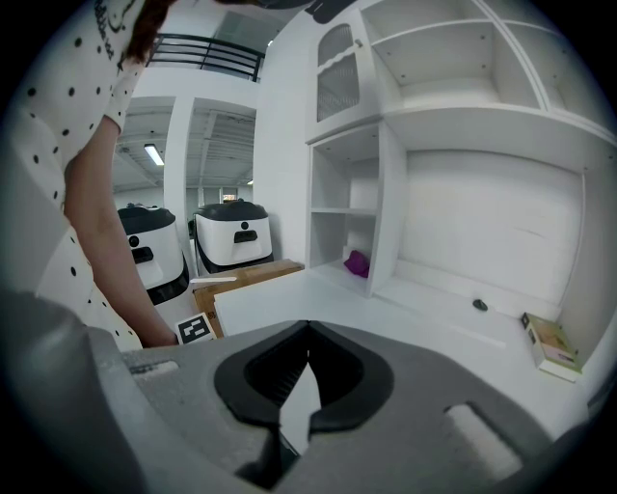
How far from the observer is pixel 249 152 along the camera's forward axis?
325.0cm

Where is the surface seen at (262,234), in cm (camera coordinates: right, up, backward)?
(-34.4, 9.7, -105.6)

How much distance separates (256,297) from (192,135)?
3.44 meters

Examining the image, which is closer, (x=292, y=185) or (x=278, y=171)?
(x=292, y=185)

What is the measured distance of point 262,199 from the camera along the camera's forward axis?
146.3cm

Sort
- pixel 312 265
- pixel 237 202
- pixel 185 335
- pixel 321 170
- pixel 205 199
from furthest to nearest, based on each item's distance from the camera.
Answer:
pixel 205 199, pixel 237 202, pixel 312 265, pixel 321 170, pixel 185 335

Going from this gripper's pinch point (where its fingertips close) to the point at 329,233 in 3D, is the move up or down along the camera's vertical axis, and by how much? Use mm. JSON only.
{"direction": "up", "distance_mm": 114}

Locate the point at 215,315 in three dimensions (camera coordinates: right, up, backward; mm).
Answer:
(-472, -345, -625)

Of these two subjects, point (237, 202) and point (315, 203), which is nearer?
point (315, 203)

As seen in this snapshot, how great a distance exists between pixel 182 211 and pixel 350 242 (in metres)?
1.62

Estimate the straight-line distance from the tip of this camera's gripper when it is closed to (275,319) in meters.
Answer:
0.25

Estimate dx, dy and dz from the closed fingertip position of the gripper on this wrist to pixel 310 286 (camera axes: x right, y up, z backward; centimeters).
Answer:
(1.4, -7.4, -37.0)

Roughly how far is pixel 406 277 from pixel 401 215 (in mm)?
244

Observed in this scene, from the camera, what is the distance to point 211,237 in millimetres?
833

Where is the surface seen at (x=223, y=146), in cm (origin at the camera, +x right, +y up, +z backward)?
(-195.8, 232.9, -265.4)

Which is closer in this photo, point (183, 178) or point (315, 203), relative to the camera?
point (315, 203)

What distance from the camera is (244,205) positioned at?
3.091ft

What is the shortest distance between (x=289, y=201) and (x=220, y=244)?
575 mm

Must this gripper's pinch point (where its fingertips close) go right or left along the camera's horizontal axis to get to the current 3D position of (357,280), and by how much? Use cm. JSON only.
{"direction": "right", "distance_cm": 18.2}

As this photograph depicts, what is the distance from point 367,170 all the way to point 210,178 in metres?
5.45

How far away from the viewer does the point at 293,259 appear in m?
1.12

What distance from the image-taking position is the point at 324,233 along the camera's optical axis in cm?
60.7

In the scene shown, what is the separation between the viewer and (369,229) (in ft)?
2.01

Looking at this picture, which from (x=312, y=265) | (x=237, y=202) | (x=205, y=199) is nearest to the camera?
(x=312, y=265)

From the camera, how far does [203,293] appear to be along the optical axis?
578mm

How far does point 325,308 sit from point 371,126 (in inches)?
19.78

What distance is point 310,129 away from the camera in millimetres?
446
